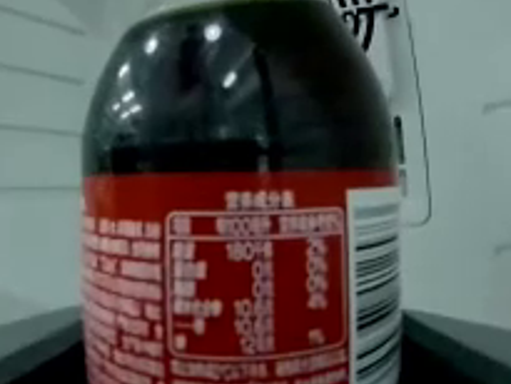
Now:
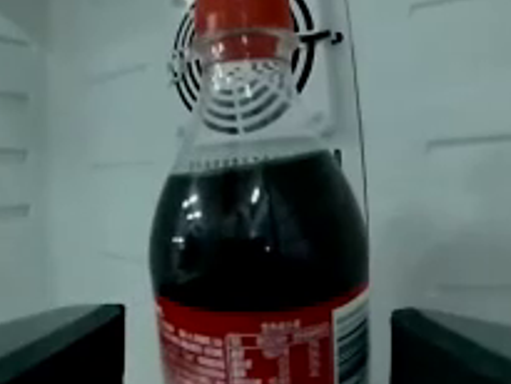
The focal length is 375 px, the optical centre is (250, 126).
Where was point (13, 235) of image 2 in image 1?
[64, 216]
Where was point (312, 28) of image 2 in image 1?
[371, 1]
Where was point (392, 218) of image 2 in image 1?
[453, 179]
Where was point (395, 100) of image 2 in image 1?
[451, 67]
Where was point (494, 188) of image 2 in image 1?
out of view
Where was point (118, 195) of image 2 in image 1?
hidden
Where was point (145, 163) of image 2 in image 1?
hidden
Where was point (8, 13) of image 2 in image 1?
[66, 2]
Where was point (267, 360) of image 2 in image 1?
moved
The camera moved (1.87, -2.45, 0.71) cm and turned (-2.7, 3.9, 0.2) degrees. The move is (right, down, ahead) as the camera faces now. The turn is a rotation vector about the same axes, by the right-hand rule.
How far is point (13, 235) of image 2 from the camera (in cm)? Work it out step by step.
Match in image 1: (64, 216)
Lens distortion: too large to triangulate
Depth ~ 24.0 cm
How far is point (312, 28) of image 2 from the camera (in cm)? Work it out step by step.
Match in image 1: (371, 1)
Lens distortion: too large to triangulate
Depth ~ 16.8 cm
